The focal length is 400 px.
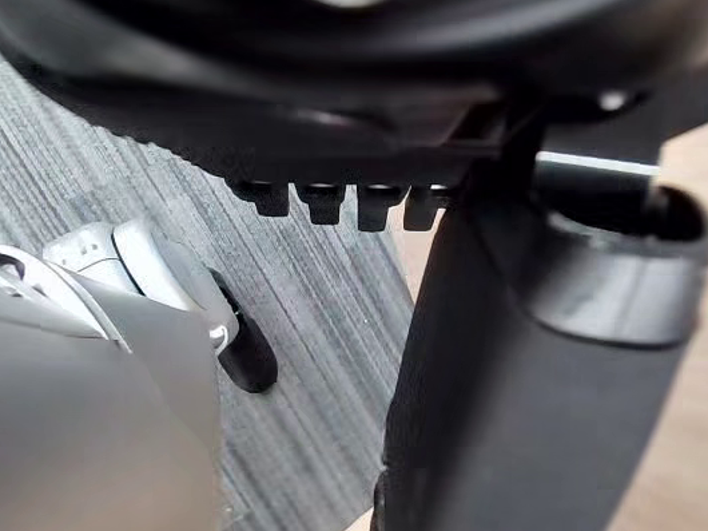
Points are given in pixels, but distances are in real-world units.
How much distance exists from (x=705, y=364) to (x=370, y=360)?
0.432m

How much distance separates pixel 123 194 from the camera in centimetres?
52.6

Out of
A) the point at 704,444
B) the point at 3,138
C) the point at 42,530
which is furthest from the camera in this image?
the point at 3,138

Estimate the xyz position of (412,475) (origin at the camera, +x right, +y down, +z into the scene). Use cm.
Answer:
(0.9, 3.3, 6.2)

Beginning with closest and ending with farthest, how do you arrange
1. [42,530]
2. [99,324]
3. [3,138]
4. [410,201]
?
[42,530] < [410,201] < [99,324] < [3,138]

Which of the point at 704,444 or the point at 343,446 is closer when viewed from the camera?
the point at 704,444

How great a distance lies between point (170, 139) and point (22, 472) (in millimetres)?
64

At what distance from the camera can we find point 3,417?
0.073m

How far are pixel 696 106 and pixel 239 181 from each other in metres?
0.080

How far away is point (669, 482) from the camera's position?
28.9cm

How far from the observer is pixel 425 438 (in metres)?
0.059

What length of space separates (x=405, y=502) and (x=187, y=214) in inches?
21.65

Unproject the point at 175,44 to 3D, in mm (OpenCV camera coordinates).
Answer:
(-19, -24, 44)

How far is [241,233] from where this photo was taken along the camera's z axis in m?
0.571

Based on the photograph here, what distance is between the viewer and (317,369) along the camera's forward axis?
0.593 metres

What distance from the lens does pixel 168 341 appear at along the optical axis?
0.532 ft

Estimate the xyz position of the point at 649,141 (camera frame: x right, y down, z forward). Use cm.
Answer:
(3.4, -1.4, 4.6)

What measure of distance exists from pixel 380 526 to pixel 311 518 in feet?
1.942

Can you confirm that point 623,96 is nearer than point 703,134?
Yes

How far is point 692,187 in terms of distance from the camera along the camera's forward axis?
0.731ft

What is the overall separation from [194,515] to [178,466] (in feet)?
0.046

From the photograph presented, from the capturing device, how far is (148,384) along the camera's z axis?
12.2cm

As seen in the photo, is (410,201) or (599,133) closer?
(599,133)
